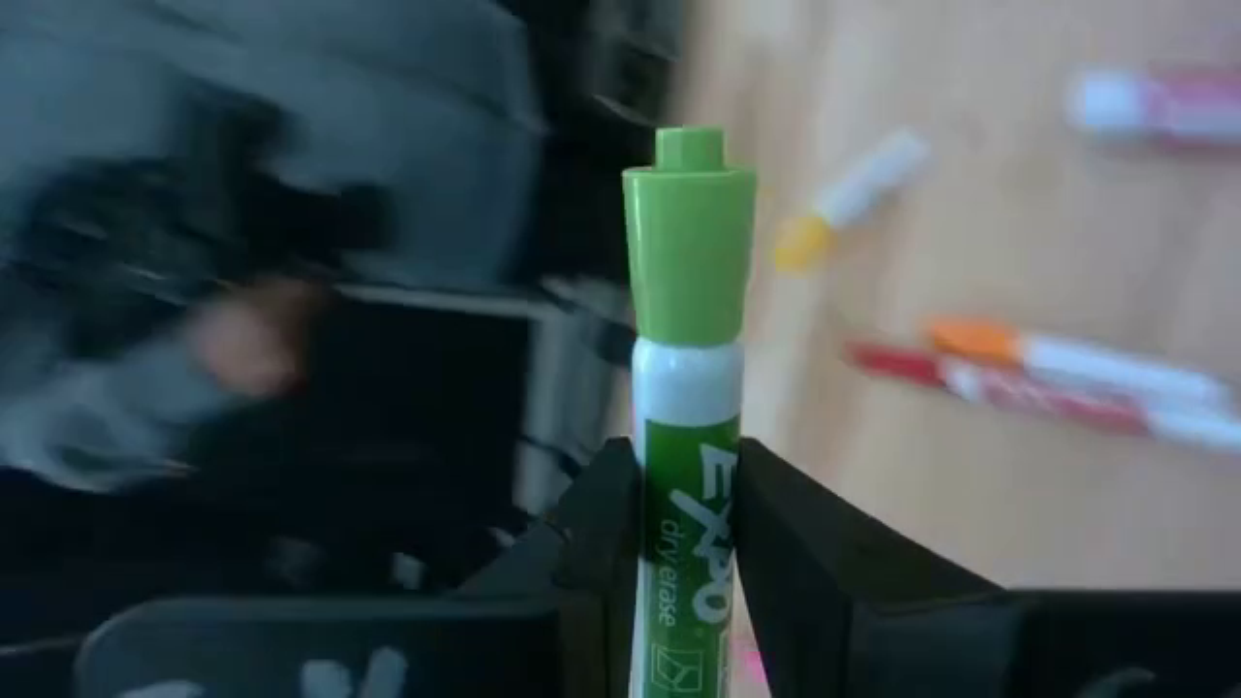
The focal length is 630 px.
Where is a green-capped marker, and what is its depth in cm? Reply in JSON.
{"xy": [689, 254], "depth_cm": 8.1}
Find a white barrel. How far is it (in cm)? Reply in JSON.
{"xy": [679, 512], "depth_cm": 9.0}
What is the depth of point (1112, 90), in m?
0.189
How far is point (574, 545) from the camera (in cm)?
6.8
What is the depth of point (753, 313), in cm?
33.0
